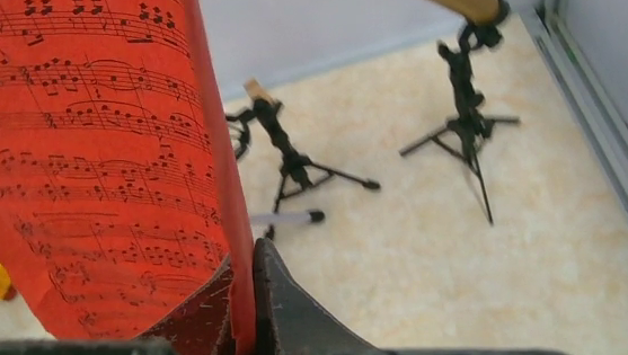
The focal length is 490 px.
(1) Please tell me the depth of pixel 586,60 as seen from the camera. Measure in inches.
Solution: The camera is 28.1 in from pixel 586,60.
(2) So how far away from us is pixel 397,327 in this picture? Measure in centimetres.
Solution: Approximately 57.1 cm.
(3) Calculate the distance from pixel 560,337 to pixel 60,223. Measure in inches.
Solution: roughly 19.9 in
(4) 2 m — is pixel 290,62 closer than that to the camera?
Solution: Yes
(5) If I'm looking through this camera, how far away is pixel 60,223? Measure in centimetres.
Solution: Somewhere near 19.2 cm.
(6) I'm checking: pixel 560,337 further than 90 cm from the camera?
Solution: No
